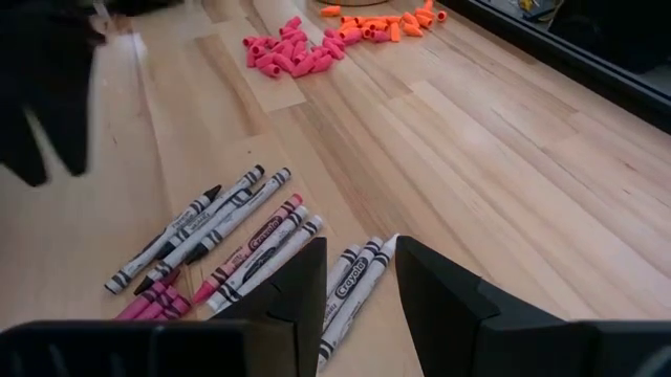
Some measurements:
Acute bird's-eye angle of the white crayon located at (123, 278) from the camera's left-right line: 62 deg
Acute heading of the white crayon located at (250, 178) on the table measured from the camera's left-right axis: 56 deg
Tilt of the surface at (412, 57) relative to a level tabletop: 0 deg
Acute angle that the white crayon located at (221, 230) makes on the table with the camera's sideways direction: 58 deg
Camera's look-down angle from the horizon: 49 deg
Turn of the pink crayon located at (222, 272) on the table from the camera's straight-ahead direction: 34 deg
